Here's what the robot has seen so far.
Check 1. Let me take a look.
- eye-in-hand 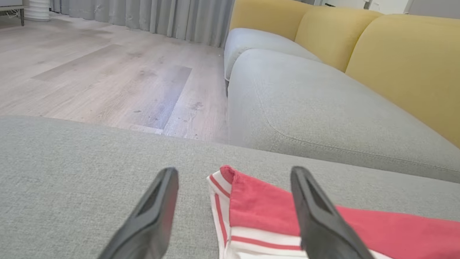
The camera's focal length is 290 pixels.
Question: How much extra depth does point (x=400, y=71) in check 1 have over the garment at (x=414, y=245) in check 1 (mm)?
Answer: 925 millimeters

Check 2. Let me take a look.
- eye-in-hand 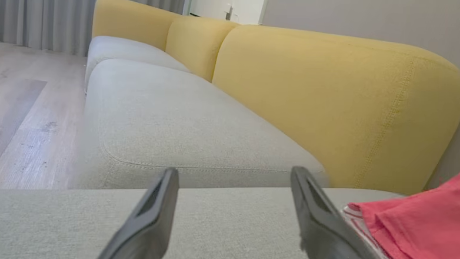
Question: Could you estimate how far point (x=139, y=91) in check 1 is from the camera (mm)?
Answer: 1601 millimeters

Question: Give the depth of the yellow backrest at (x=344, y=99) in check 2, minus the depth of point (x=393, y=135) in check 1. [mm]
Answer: 126 millimeters

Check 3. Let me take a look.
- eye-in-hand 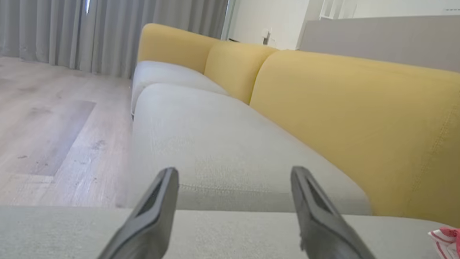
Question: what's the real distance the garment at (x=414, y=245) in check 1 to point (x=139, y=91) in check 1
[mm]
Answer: 1561 millimeters

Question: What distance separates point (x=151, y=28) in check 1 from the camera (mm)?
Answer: 3510 millimeters

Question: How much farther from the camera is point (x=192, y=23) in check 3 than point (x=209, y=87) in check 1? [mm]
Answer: 1551 millimeters

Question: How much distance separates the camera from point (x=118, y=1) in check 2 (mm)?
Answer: 2507 millimeters

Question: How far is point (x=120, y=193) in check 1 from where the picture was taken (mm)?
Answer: 248 millimeters

